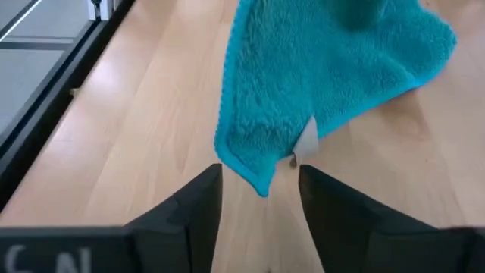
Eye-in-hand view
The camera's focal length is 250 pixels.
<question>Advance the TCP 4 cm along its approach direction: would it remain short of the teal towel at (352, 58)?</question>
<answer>yes</answer>
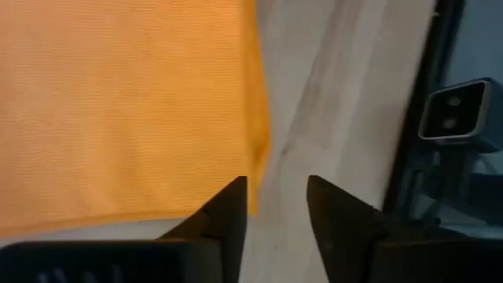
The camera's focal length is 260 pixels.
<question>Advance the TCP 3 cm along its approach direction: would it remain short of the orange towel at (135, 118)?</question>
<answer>yes</answer>
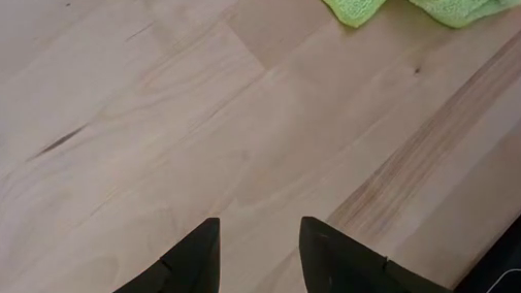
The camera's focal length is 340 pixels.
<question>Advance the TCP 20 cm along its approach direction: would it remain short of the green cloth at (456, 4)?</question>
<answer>no</answer>
